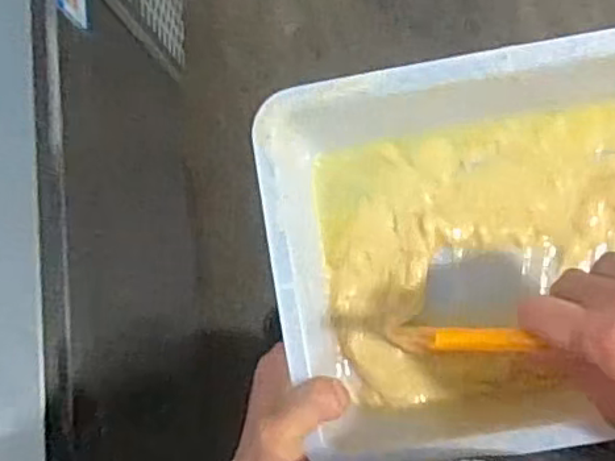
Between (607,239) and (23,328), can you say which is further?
(23,328)

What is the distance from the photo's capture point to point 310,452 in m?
0.438

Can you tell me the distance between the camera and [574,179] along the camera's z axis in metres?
0.510

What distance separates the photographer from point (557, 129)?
0.517 m

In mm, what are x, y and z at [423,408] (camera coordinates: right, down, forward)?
(80, 122, 502)

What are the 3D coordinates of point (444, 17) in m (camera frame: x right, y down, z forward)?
(0.301, -0.462, 1.624)

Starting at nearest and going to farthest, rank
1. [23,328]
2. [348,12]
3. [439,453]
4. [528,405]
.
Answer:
[439,453] < [528,405] < [23,328] < [348,12]

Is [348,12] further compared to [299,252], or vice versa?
[348,12]

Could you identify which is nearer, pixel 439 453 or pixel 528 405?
pixel 439 453

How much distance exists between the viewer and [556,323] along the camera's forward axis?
375mm

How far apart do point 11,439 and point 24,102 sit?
1.150ft

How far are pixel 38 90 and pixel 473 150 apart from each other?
0.526m

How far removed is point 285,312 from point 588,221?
0.221 metres

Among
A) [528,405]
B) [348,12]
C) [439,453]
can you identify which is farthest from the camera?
[348,12]

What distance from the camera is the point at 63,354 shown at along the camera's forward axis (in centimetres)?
83.2

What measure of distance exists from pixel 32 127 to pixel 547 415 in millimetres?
609

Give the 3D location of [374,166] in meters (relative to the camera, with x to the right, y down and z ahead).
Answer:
(0.049, -0.045, 0.531)

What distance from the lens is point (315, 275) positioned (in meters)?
0.493

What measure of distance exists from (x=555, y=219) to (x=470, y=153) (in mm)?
75

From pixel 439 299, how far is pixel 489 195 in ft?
0.268

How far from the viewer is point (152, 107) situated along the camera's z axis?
1.436 metres

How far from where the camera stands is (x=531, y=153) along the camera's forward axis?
518mm

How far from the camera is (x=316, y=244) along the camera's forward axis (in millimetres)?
511
